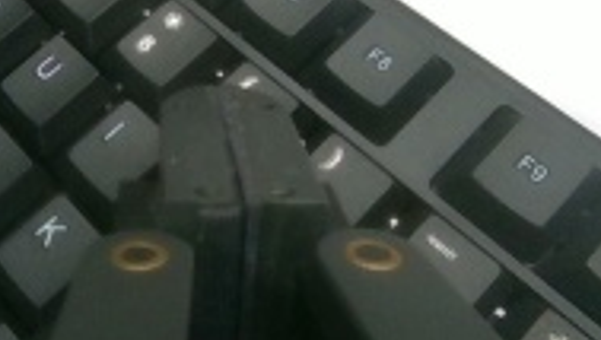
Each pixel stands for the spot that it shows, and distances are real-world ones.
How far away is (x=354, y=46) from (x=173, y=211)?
56 mm

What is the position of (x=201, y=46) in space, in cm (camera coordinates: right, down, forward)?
(-1.7, -2.1, 11.7)

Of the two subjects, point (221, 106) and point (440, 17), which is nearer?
point (221, 106)

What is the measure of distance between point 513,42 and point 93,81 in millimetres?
85

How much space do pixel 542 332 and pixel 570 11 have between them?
0.076 metres

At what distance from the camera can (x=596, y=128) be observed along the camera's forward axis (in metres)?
0.143

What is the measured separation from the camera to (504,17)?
15.1 centimetres

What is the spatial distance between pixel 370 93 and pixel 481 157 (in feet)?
0.062

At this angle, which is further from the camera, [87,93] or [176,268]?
[87,93]

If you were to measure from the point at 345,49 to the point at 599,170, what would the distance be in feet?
0.135

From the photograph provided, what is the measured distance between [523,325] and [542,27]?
0.071 metres

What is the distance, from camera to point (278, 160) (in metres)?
0.082

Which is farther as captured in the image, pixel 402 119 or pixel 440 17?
pixel 440 17

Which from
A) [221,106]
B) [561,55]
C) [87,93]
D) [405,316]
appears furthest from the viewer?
[561,55]

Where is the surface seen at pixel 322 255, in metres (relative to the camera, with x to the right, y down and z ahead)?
(0.002, 0.008, 0.071)

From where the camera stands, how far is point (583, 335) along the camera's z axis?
105 millimetres

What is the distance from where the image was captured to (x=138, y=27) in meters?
0.117

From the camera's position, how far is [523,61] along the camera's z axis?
0.147m

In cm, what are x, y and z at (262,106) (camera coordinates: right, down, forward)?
(-0.6, -0.9, 9.6)

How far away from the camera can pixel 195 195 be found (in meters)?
0.075

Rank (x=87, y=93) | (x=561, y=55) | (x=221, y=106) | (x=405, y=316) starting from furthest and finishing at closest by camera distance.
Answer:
1. (x=561, y=55)
2. (x=87, y=93)
3. (x=221, y=106)
4. (x=405, y=316)

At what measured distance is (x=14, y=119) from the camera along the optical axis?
0.369 feet

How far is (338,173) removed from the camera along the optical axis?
10.9cm
